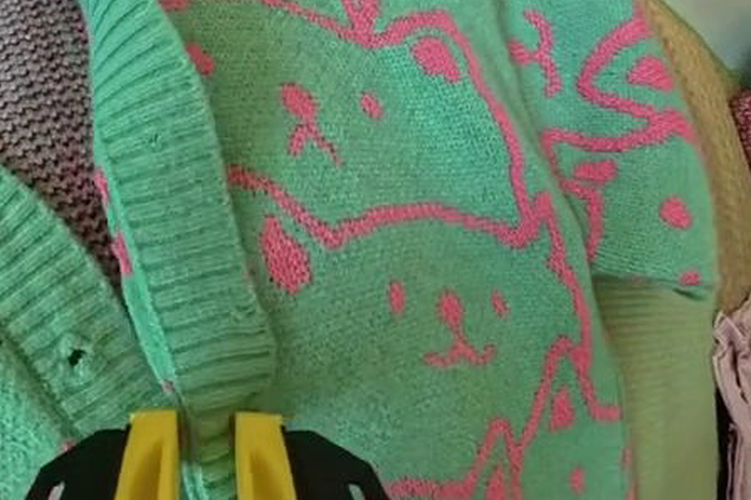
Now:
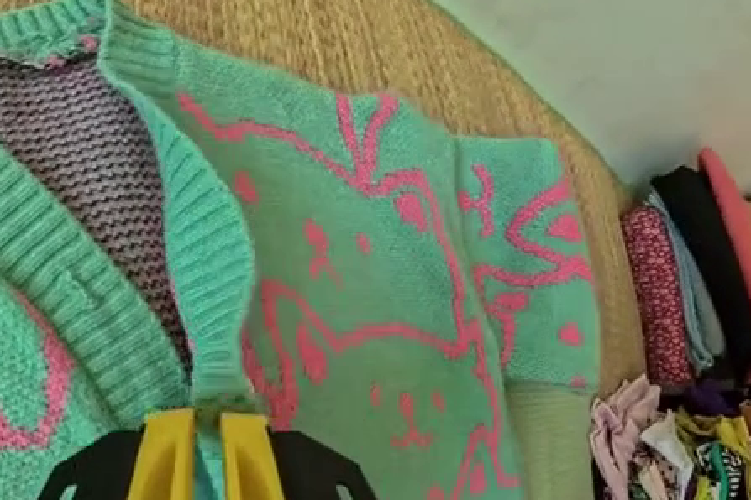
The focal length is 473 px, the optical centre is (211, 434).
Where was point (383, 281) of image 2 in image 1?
[404, 149]
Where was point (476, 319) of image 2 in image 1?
[545, 196]
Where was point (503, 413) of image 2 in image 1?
[594, 321]
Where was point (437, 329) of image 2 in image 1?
[491, 210]
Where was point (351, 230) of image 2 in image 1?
[351, 90]
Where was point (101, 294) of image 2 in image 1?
out of view
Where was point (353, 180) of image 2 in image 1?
[348, 31]
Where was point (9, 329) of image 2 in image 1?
out of view
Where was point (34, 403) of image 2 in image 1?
out of view
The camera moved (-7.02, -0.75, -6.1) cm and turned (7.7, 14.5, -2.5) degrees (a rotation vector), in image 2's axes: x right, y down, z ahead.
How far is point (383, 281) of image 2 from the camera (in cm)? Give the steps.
Match in image 1: (404, 149)
Lens distortion: too large to triangulate
Estimated depth ≈ 30.3 cm
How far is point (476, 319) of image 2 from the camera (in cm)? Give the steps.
Match in image 1: (545, 196)
Lens distortion: too large to triangulate
Estimated depth ≈ 32.9 cm
